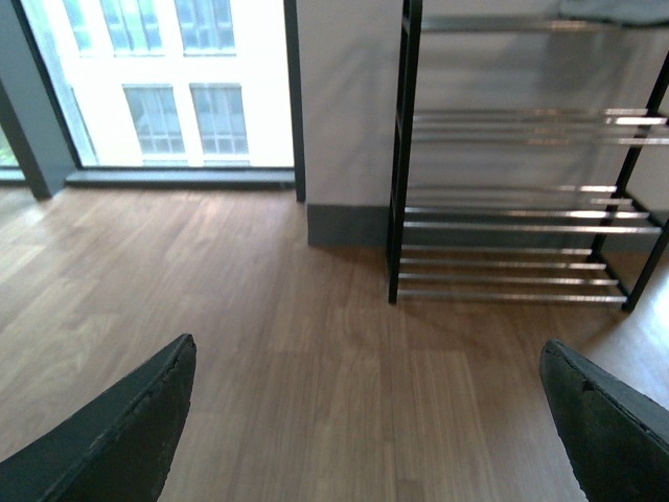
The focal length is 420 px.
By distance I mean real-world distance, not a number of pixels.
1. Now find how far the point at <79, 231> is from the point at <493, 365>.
~117.8 cm
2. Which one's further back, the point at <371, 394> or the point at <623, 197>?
the point at <623, 197>
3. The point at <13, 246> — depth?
~115.5 cm
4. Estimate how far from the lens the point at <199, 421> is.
~67.0 cm
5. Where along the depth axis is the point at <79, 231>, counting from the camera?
~122.4 cm
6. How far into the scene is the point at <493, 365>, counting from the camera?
~76.2 cm
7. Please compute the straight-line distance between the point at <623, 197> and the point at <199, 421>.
~106.4 cm
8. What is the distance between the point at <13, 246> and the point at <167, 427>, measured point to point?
~138.0 cm
